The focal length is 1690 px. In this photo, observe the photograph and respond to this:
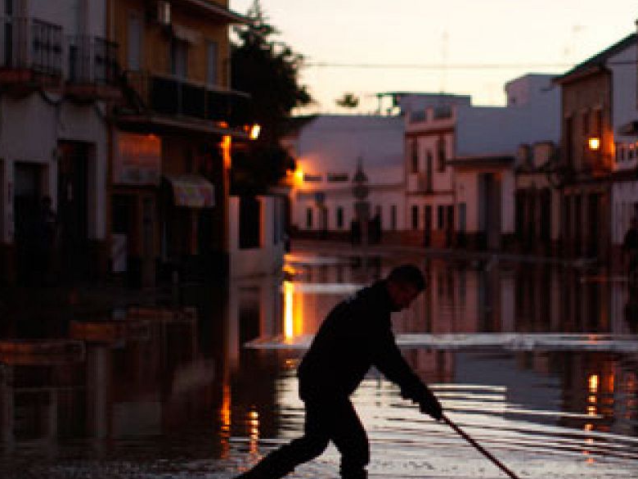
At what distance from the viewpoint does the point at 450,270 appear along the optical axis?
183 feet

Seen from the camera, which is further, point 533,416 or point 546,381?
point 546,381

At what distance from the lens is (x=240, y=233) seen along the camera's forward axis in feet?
158

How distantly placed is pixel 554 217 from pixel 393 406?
62.4 m

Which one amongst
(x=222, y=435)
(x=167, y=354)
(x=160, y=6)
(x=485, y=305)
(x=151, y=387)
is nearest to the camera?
(x=222, y=435)

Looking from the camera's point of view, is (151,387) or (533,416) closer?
(533,416)

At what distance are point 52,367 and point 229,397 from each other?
3.67m

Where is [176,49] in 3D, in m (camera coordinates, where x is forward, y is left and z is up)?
(42.38, 3.57, 4.75)

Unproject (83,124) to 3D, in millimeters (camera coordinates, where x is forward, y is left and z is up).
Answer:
(35881, 4953, 2435)

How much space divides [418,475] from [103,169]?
2736cm

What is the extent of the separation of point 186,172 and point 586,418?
3093 cm

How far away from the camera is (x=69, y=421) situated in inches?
519

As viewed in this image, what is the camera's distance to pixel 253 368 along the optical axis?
18.1 meters

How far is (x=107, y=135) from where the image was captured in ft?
122

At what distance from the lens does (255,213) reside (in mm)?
49208

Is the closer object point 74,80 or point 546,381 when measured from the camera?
point 546,381

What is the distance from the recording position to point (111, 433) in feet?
40.7

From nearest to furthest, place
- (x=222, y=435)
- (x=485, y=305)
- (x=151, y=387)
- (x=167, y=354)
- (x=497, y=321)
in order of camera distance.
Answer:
(x=222, y=435) < (x=151, y=387) < (x=167, y=354) < (x=497, y=321) < (x=485, y=305)

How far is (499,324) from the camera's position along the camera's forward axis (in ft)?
85.7

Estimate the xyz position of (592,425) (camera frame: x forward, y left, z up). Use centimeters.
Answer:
(1296, -210, -143)

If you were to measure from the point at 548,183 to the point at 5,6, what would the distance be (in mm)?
47419

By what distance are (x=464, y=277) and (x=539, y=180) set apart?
30872 mm

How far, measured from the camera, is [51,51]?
33.5m
